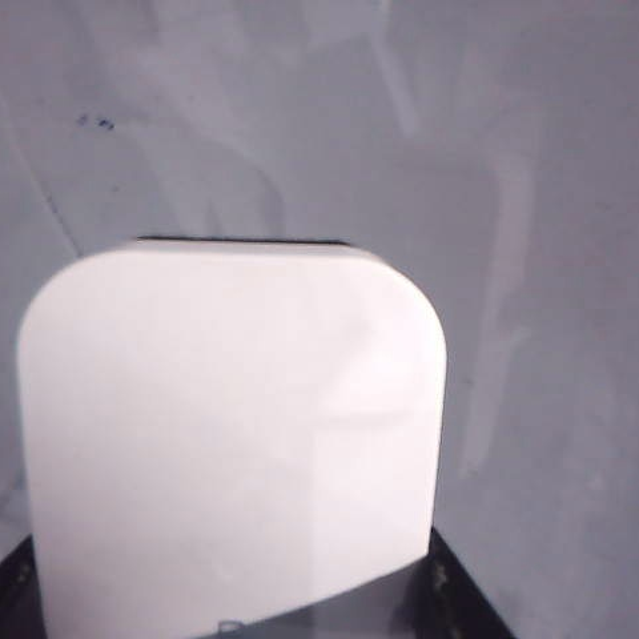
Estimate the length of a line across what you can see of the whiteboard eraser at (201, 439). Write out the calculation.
Actual span ≈ 6.0 cm
Endpoints: (23, 439), (439, 439)
Span in pixels = 439 - 23 = 416 px
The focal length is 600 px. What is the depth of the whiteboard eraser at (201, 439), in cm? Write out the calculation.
Depth = focal length * actual span / span in pixels = 600 * 6.0 / 416 = 8.7 cm
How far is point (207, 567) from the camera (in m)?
0.091
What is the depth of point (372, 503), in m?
0.090
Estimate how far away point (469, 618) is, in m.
0.080
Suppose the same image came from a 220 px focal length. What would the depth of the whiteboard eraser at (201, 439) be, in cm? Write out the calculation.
Depth = focal length * actual span / span in pixels = 220 * 6.0 / 416 = 3.2 cm
